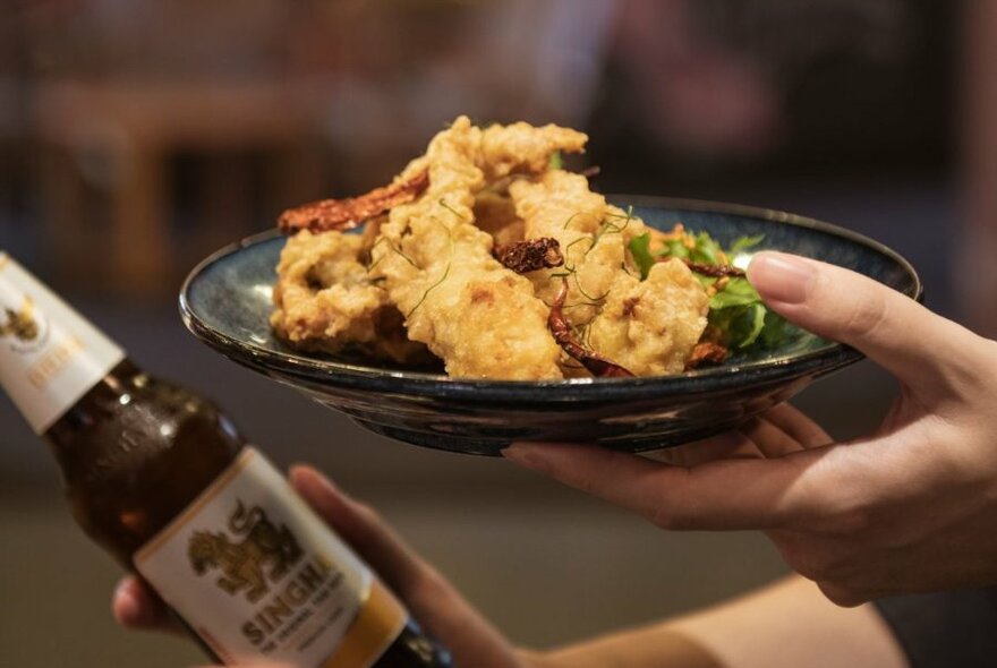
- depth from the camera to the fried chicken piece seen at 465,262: 563 millimeters.
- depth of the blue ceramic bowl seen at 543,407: 491 millimeters.
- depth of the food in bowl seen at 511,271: 558 millimeters.
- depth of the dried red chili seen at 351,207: 606 millimeters.
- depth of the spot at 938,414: 520 millimeters.
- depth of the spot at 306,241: 602 millimeters.
